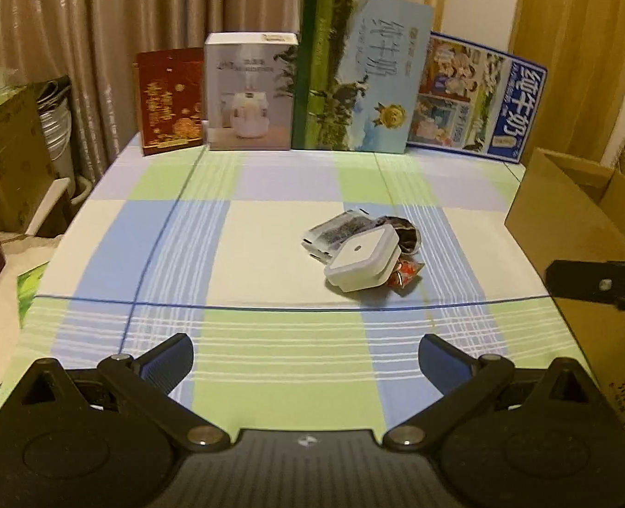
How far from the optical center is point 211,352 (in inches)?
10.71

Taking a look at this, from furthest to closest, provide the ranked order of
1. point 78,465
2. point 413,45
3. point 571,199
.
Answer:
1. point 413,45
2. point 571,199
3. point 78,465

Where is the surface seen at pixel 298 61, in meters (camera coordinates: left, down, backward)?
(0.020, -0.281, -0.449)

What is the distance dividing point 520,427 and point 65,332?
0.347m

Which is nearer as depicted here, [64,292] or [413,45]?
[64,292]

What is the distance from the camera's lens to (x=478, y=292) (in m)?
0.350

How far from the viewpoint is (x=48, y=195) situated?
0.963 metres

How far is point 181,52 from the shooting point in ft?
1.384

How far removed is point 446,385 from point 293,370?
0.179 metres

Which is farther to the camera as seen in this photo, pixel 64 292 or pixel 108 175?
pixel 108 175

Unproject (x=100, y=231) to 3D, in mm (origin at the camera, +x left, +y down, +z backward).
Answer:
(259, -28, -365)

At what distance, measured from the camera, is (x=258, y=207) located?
42.6cm

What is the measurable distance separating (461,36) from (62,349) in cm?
102.6

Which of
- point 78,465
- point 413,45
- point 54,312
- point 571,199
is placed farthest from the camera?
point 413,45

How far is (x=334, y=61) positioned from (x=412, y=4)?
15.3cm

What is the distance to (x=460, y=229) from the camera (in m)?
0.434

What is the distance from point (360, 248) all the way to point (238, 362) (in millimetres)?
150

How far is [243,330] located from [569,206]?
1.240ft

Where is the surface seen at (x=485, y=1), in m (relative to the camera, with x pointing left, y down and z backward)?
(-0.418, -0.605, -0.583)

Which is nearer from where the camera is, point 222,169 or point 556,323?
point 556,323

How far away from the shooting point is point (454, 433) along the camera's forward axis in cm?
5.8

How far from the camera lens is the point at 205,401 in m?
0.238

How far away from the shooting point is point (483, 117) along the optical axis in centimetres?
56.7
